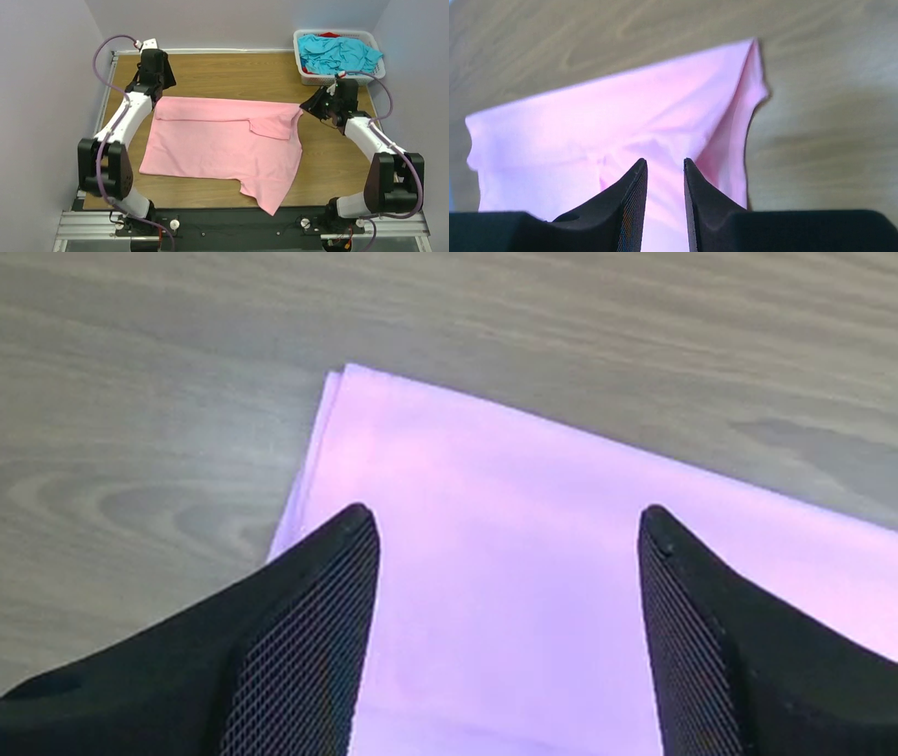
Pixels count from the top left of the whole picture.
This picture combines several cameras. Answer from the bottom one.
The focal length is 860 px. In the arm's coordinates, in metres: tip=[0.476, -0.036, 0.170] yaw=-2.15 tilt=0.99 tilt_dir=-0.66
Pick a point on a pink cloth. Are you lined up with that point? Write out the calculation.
Pink cloth: pixel (501, 649)
Going straight down, the gripper lands at: (469, 518)
Offset right in the image ≈ 0.011 m
Offset up in the image ≈ -0.046 m
Image right, in the arm's axes = (cos(yaw), sin(yaw)) = (cos(-2.15), sin(-2.15)) = (-0.547, -0.837)
Image up, in the arm's axes = (-sin(yaw), cos(yaw)) = (0.837, -0.547)
Move = offset right × image right + offset up × image up = 0.011 × (-0.547, -0.837) + (-0.046) × (0.837, -0.547) = (-0.045, 0.016) m
New position = tip + move = (0.476, -0.036) + (-0.045, 0.016) = (0.431, -0.020) m
Distance to move = √((-0.045)² + 0.016²) = 0.048 m
Lined up (within 0.02 m)? 0.048 ≥ 0.02, so no
